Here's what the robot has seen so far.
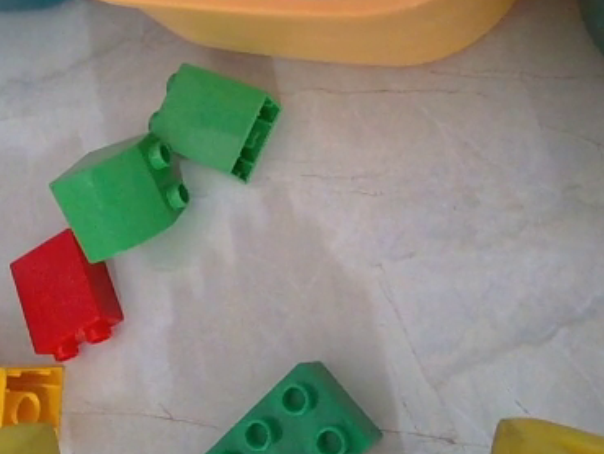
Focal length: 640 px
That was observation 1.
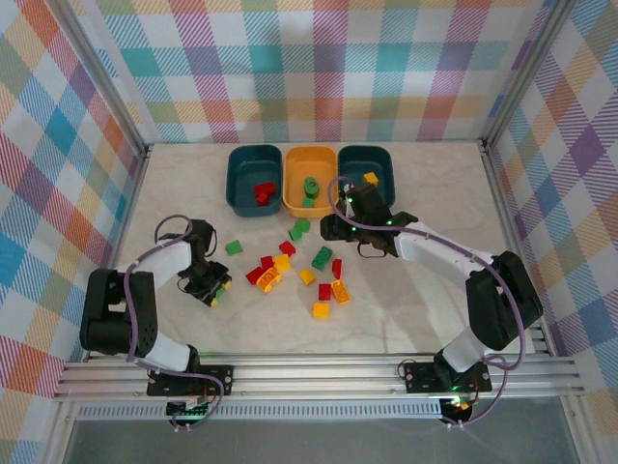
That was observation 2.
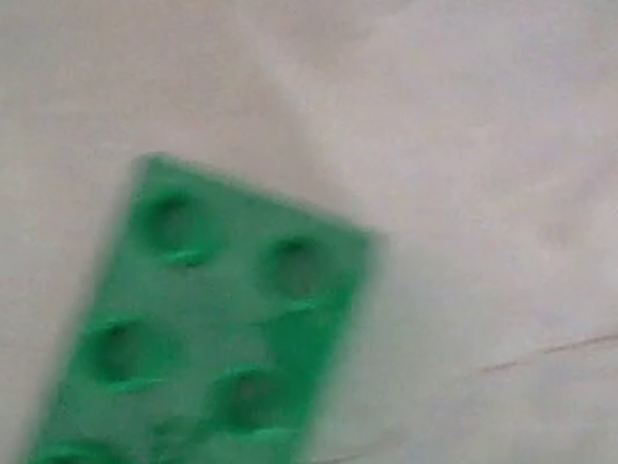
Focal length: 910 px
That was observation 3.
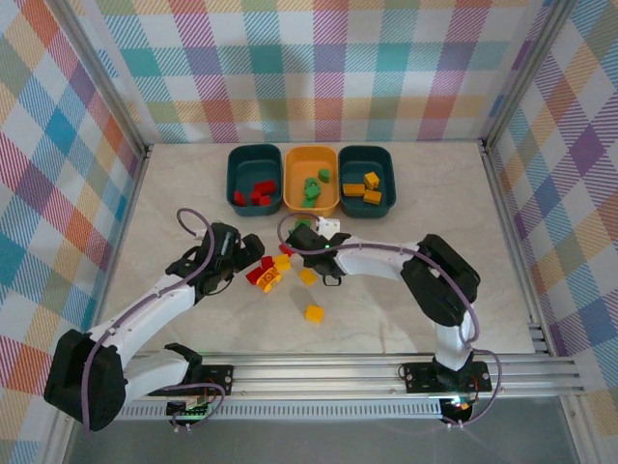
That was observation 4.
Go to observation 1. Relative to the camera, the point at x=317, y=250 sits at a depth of 221 mm.
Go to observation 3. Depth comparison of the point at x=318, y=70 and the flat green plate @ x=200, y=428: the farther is the point at x=318, y=70.
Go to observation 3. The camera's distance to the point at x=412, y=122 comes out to 130 mm.
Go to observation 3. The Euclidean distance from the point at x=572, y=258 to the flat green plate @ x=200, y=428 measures 57 mm.
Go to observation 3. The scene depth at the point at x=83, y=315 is 108 mm.
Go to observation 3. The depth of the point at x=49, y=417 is 108 mm.
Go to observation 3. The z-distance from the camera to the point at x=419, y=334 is 126 mm.
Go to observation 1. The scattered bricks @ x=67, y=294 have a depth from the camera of 232 mm.
